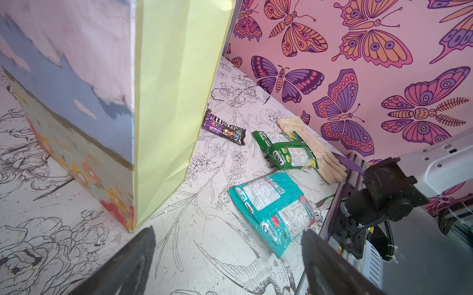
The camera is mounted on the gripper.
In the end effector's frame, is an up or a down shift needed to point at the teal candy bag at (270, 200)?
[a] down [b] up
a

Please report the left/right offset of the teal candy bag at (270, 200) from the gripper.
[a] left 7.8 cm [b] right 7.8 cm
b

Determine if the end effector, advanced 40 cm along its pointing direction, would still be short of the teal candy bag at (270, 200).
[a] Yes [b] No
b

